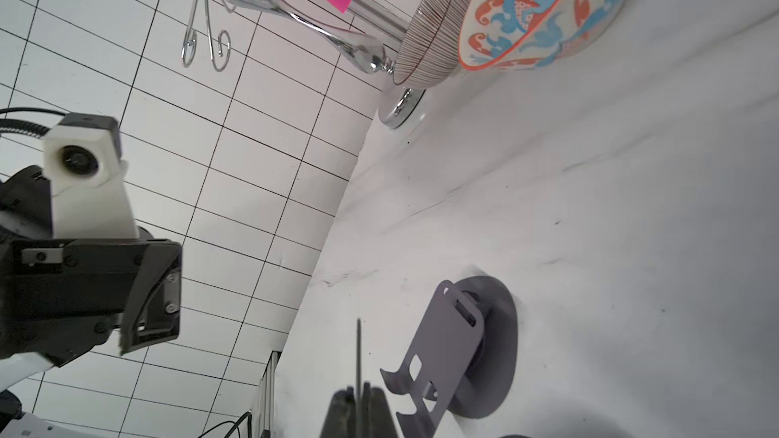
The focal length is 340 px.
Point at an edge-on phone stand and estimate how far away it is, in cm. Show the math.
Pixel: (465, 341)
Edge pixels: (415, 335), (505, 397)
Size in the image = √((505 − 415)² + (397 − 335)²) = 109 px
Actual size ≈ 7.1 cm
Distance = focal length × actual size / size in the image = 340 × 7.1 / 109 = 22.1 cm
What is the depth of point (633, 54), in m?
0.183
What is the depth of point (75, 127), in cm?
21.8
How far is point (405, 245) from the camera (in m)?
0.363
